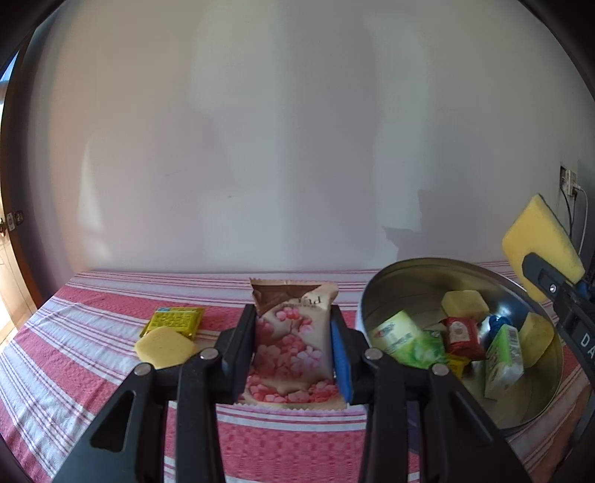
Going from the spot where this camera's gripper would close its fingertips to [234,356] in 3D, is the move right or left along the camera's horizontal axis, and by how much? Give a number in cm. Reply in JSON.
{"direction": "left", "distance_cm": 2.0}

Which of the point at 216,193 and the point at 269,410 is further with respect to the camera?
the point at 216,193

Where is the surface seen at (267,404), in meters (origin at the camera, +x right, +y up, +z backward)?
(-0.010, -0.068, -0.087)

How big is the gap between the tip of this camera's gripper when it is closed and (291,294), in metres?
0.02

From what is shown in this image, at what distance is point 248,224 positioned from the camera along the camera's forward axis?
0.37m

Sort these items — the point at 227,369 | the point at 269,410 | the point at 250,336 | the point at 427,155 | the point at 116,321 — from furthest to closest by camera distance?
the point at 427,155 → the point at 116,321 → the point at 269,410 → the point at 250,336 → the point at 227,369

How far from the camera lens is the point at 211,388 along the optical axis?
64 millimetres

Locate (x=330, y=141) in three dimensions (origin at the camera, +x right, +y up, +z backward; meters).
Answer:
(0.059, 0.166, -0.306)

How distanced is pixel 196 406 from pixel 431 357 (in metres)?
0.15

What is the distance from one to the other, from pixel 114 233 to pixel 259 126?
37.2 centimetres

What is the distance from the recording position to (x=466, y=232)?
0.35 m

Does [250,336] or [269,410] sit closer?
[250,336]

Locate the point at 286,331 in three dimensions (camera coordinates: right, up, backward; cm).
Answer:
(-0.2, -3.7, -10.4)

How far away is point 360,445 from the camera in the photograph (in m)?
0.13

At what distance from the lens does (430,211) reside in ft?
1.12

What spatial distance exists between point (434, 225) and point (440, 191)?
0.06 m

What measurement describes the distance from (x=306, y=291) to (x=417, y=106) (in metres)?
0.35

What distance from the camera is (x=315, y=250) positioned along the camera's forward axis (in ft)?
1.25

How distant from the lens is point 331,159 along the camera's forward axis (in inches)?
12.49

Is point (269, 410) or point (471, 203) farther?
point (471, 203)

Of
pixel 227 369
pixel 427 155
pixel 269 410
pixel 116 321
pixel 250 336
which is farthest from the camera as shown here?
pixel 427 155

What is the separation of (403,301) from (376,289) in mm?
67

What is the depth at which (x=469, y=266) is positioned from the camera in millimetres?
254

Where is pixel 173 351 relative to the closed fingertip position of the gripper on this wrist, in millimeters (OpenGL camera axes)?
(-116, -62, -61)

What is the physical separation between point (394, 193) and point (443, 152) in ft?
0.40

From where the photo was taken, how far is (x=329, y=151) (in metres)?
0.31

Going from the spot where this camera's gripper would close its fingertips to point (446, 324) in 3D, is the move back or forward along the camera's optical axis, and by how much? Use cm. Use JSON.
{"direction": "forward", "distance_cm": 8.8}
